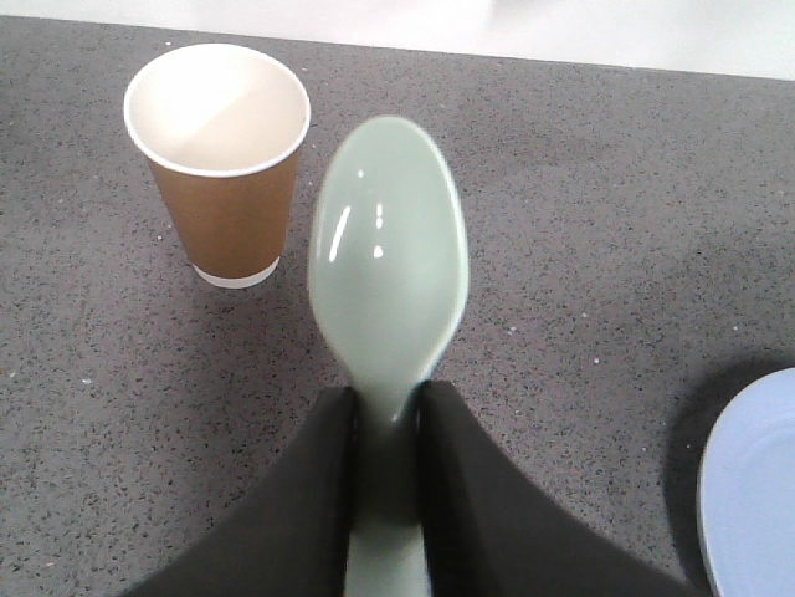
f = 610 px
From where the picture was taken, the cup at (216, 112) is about 0.342 metres away.
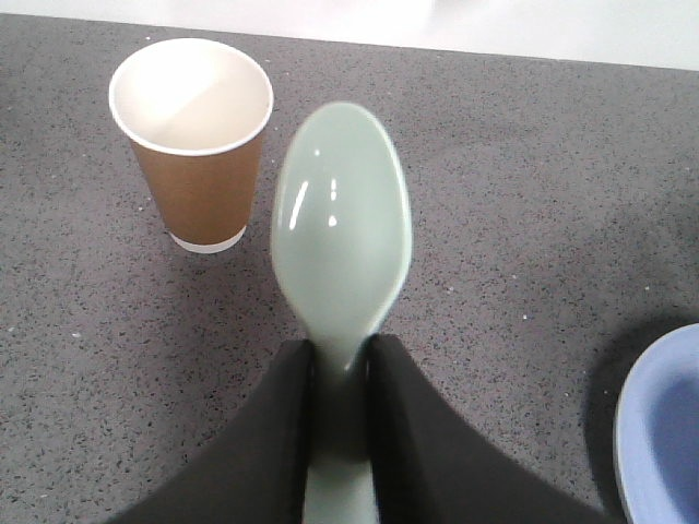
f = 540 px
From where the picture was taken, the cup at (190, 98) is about 0.343 metres away.
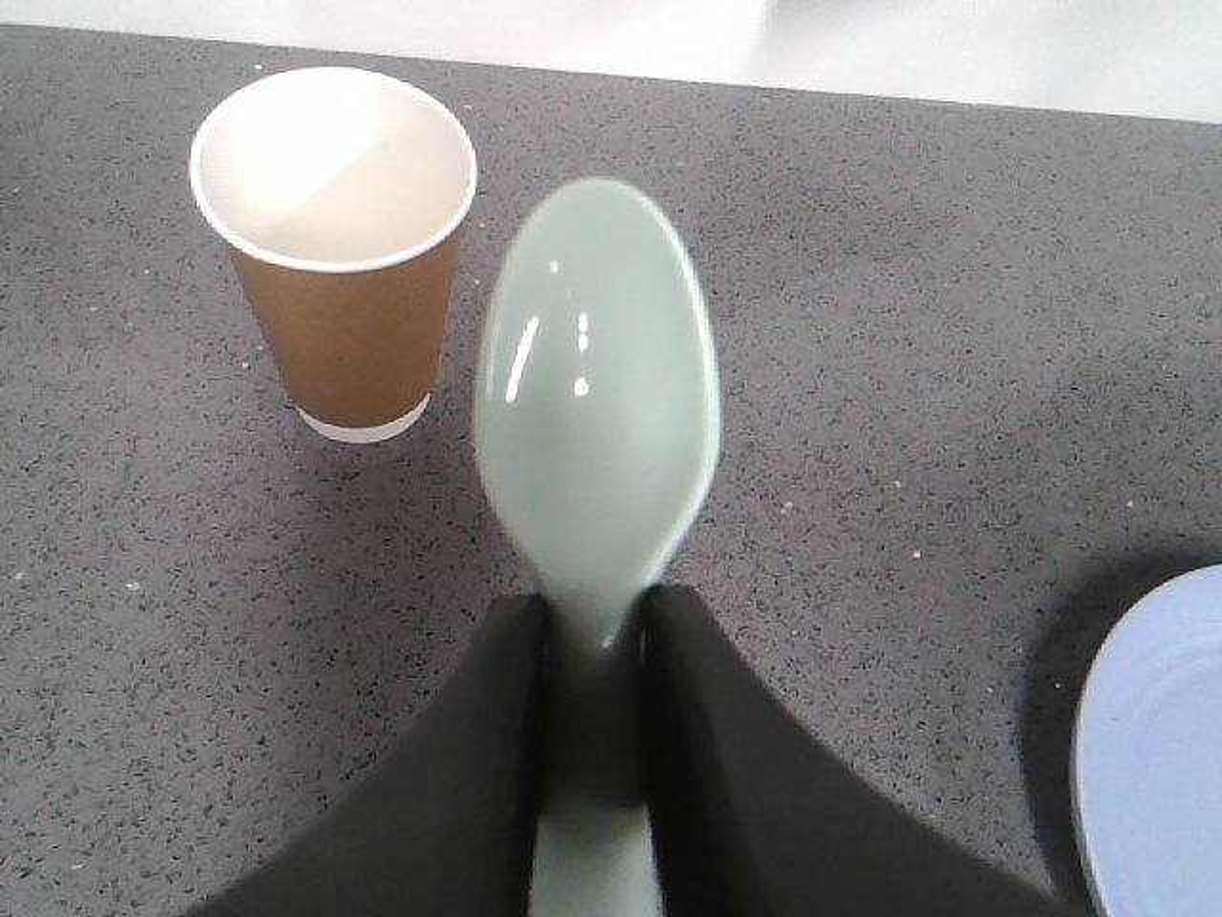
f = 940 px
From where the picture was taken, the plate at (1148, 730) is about 0.366 metres away.
